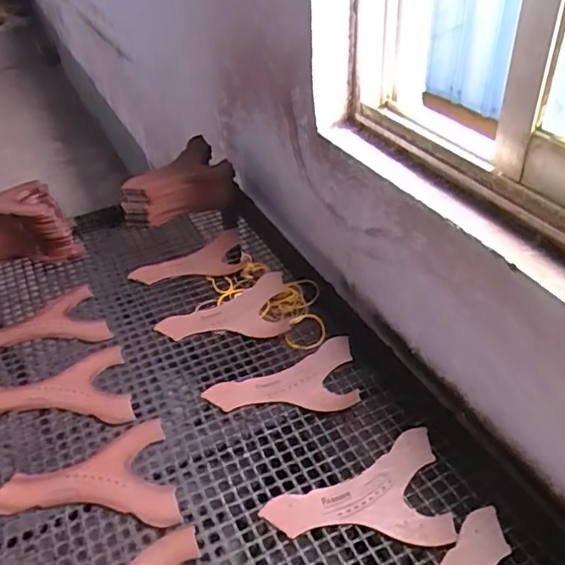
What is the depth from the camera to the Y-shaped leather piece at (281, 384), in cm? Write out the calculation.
Edges: (203, 398), (349, 340)
Real span across the line of sight ≈ 22.6 cm
Span in pixels = √((349 − 203)² + (398 − 340)²) = 157 px
Focal length ≈ 550 px
Distance from the camera = focal length × real span ÷ span in pixels = 550 × 22.6 ÷ 157 = 79.2 cm
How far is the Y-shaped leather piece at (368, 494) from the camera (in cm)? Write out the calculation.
Edges: (258, 513), (435, 460)
Real span across the line of sight ≈ 22.0 cm
Span in pixels = √((435 − 258)² + (513 − 460)²) = 185 px
Distance from the camera = focal length × real span ÷ span in pixels = 550 × 22.0 ÷ 185 = 65.4 cm
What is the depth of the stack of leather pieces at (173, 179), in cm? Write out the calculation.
Edges: (129, 224), (227, 159)
Real span across the line of sight ≈ 24.4 cm
Span in pixels = √((227 − 129)² + (224 − 159)²) = 118 px
Distance from the camera = focal length × real span ÷ span in pixels = 550 × 24.4 ÷ 118 = 113.7 cm
